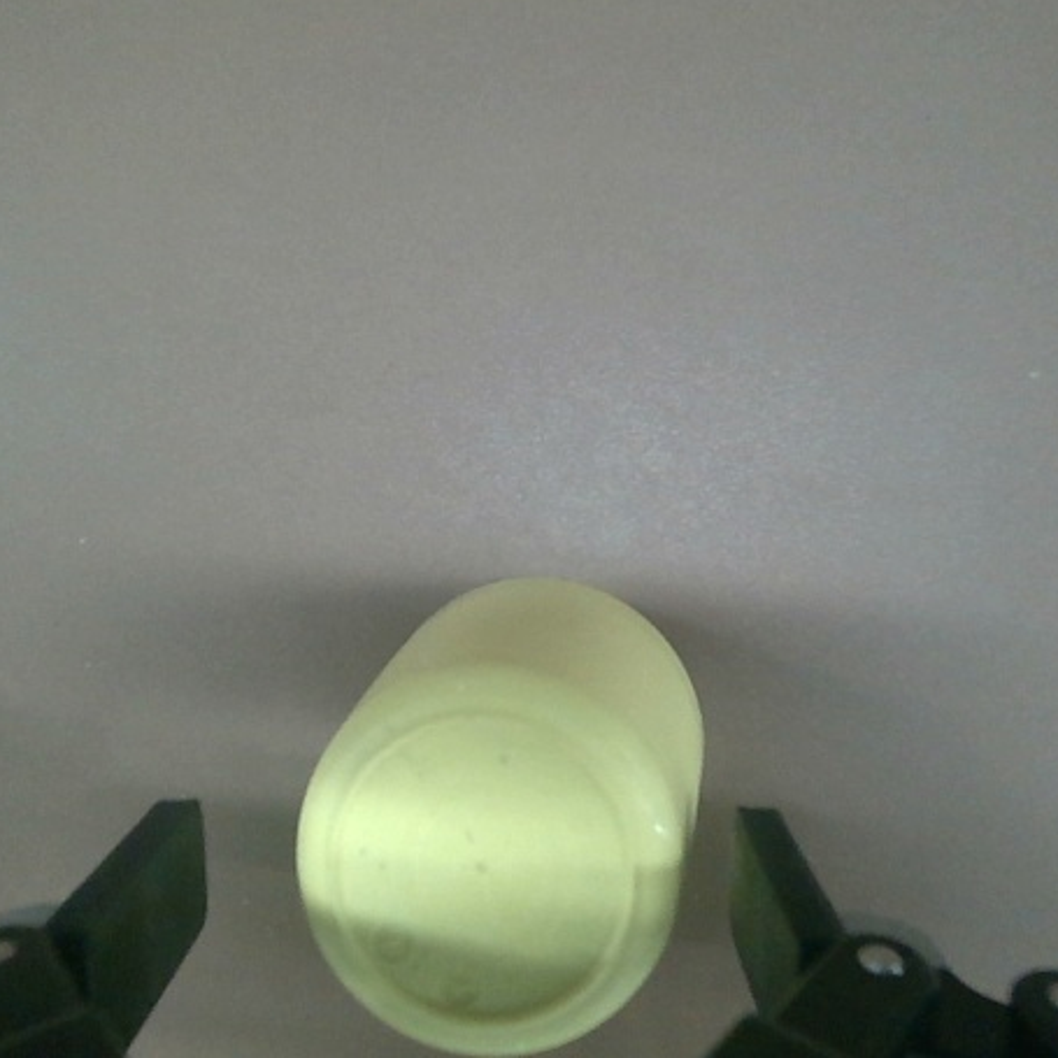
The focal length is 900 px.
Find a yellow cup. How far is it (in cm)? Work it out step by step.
Location: (496, 826)
Endpoints: (315, 773), (685, 855)
Size in the image = √((685 - 315)² + (855 - 773)²) = 379 px
Physical size ≈ 5.4 cm
Depth = focal length · physical size / size in the image = 900 · 5.4 / 379 = 12.8 cm
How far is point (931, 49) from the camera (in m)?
0.209
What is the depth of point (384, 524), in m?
0.214
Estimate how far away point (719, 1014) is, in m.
0.201
